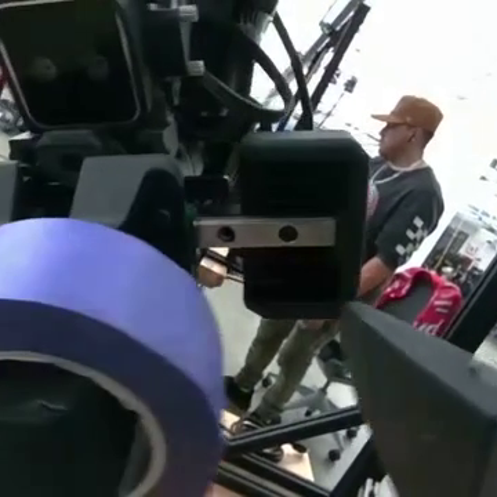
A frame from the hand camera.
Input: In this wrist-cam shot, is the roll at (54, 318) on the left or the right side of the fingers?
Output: Left
